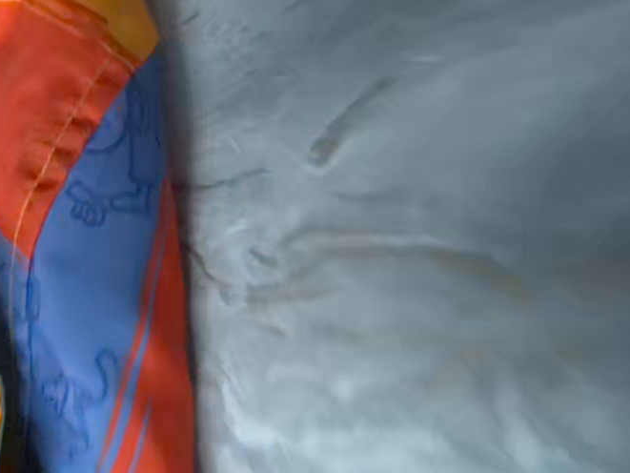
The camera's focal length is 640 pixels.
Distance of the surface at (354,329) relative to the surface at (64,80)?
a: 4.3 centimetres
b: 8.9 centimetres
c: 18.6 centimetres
b
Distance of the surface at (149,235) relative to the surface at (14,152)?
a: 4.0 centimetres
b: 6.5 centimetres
a
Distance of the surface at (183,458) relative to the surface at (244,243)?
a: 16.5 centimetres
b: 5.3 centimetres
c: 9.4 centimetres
b
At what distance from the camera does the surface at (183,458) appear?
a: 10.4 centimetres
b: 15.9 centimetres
b
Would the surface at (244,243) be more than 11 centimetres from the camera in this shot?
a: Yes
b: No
a
